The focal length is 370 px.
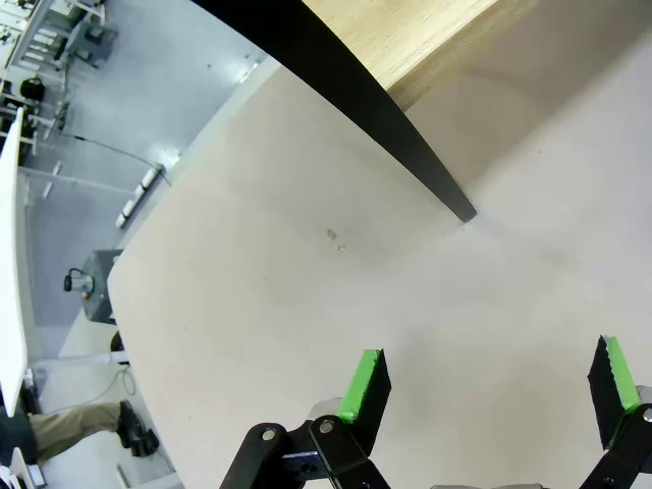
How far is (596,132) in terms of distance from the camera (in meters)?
0.221

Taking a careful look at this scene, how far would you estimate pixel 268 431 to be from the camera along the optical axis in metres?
0.094

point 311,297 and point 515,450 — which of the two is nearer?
point 515,450

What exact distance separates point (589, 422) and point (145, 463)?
5.176 feet

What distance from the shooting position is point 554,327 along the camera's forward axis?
222 mm

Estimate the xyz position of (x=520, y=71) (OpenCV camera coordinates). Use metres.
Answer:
(0.153, -0.157, 0.246)

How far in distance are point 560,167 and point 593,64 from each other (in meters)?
0.110

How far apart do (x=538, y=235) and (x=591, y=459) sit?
175 millimetres

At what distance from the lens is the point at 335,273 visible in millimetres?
299

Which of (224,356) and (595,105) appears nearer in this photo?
(595,105)

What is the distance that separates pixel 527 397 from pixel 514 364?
2.7 cm

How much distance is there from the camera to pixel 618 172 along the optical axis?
21.4cm

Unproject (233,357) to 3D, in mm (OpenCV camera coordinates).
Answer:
(-94, 88, 331)

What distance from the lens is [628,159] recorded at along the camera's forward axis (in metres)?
0.211

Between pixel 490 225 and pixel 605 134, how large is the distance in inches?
4.98

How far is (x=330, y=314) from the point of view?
11.76 inches

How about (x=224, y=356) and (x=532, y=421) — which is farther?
(x=224, y=356)

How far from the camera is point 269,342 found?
31.9 centimetres

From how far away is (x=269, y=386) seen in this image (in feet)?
1.035

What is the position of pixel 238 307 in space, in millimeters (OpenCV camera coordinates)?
(-88, 41, 334)

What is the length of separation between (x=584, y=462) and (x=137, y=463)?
5.309 ft
